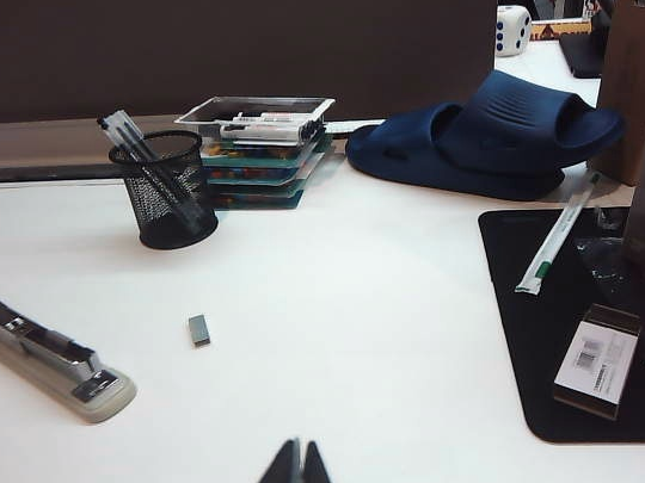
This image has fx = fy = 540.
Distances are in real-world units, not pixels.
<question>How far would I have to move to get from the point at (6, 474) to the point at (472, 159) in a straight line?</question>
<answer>48.8cm</answer>
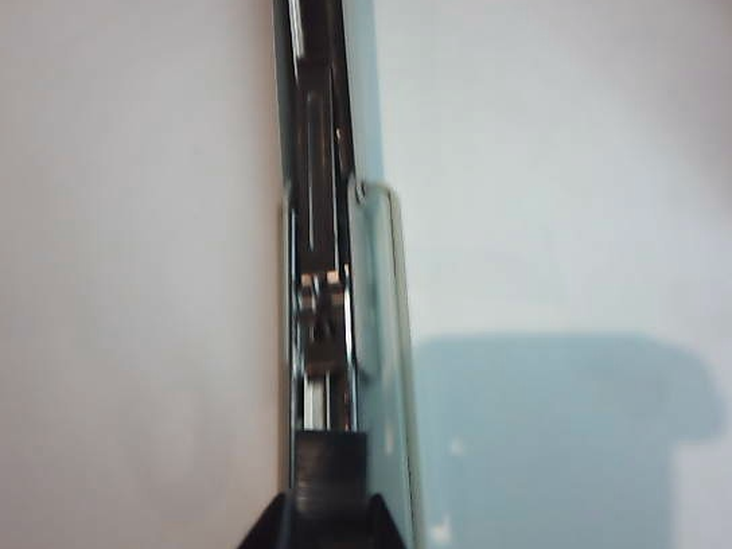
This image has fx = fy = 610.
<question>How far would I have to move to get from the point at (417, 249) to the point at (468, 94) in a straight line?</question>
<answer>5.4cm</answer>
